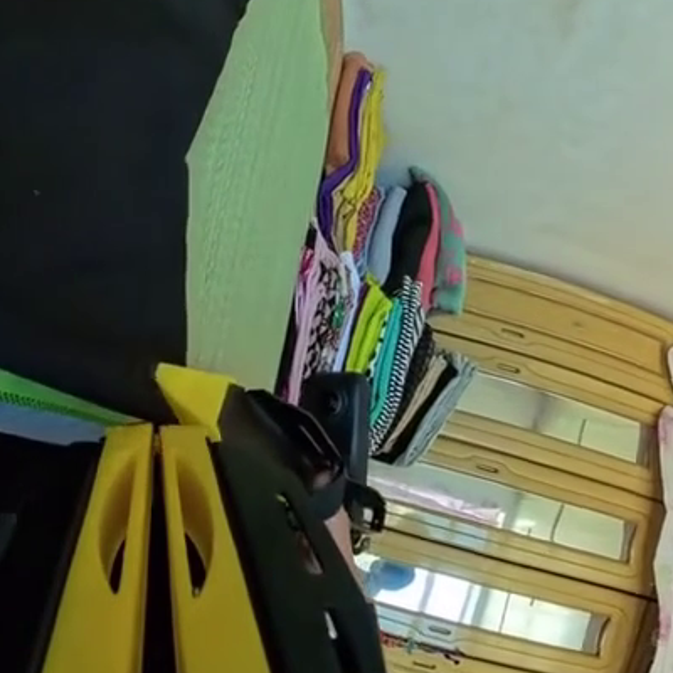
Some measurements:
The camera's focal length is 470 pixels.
The z-distance from the camera to point x=296, y=295 is 1.40 m.
The z-distance from the camera to point x=434, y=606 is 2.36 m.
The z-distance from the camera to point x=397, y=214 is 2.27 m.
The z-distance from the camera to point x=561, y=436 is 2.69 m.
The z-distance from the camera to point x=517, y=554 is 2.45 m.
The z-distance from the camera to point x=488, y=236 is 2.74 m.
The camera is separated from point x=576, y=524 by 2.55 m.
Taking depth into account, point x=434, y=606 and point x=561, y=436 are 1.19 m apart.
